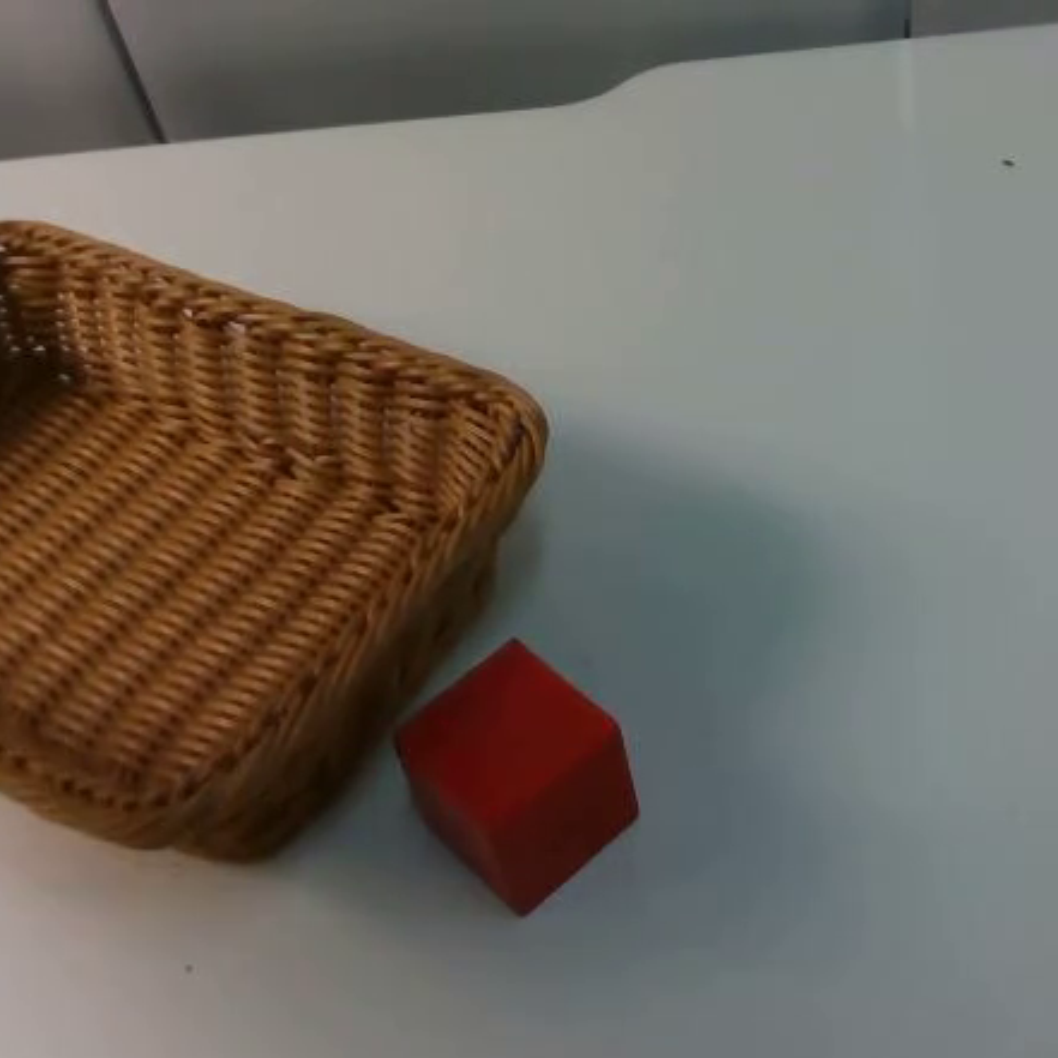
* **the red cube aperture needed:** 62mm
* **measured depth of the red cube:** 414mm
* **distance the red cube seen at (x=512, y=754) to the basket seen at (x=233, y=502):** 210mm
